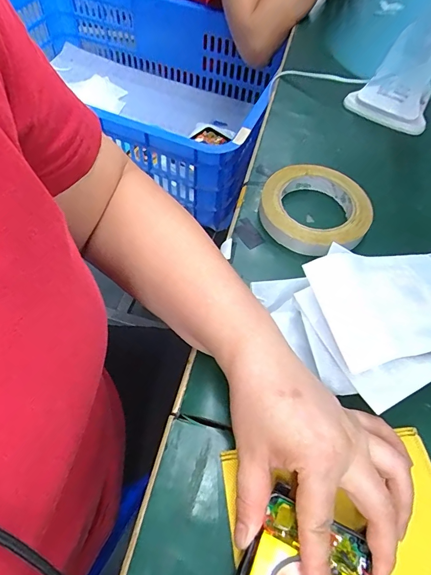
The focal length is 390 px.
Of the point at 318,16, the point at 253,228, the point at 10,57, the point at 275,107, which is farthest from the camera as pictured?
the point at 318,16

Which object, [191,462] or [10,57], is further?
[191,462]

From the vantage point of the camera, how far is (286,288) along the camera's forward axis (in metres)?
0.342

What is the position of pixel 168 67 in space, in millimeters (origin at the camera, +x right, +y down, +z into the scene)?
(-110, -518, 915)

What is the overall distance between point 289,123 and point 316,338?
355 millimetres

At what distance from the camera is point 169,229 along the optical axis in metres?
0.315

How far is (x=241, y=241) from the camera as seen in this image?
0.403 meters

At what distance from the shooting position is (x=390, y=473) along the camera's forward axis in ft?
0.799

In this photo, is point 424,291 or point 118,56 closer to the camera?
point 424,291

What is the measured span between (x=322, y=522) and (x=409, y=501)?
0.062m

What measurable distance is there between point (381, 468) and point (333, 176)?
306 mm

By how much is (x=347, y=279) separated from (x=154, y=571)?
0.244 metres

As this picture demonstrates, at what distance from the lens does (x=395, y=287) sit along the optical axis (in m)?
0.313

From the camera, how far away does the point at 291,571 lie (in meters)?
0.234

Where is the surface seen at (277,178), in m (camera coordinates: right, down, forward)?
(0.070, -0.122, 0.434)

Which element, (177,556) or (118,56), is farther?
(118,56)

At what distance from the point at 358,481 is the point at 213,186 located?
0.480 m

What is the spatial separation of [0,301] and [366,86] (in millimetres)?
532

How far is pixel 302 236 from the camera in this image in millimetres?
389

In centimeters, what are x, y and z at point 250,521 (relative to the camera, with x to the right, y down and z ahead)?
(2.1, 14.4, 23.9)

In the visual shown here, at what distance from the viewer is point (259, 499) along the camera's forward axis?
0.793 feet

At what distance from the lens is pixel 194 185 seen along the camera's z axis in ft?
2.015

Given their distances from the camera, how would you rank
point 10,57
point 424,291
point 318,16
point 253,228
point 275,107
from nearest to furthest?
1. point 10,57
2. point 424,291
3. point 253,228
4. point 275,107
5. point 318,16
